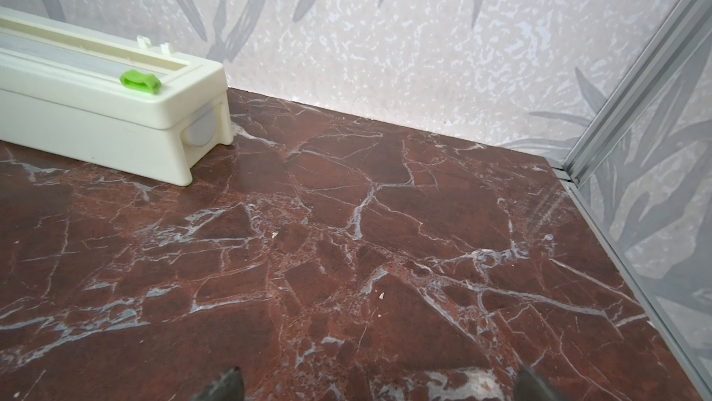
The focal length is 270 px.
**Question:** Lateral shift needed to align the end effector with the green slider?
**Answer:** Roughly 17.0cm to the left.

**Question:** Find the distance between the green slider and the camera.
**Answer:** It's about 19.0cm away.

